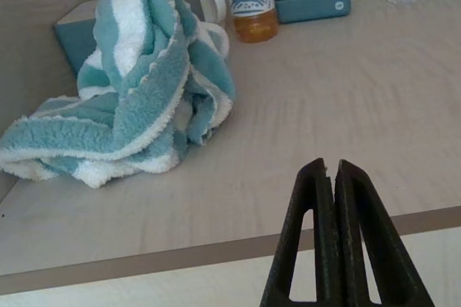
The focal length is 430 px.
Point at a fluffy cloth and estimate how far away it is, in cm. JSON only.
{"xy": [152, 103], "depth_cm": 33.3}
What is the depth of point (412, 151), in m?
0.36
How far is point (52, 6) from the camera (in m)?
0.51
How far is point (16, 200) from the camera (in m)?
0.38
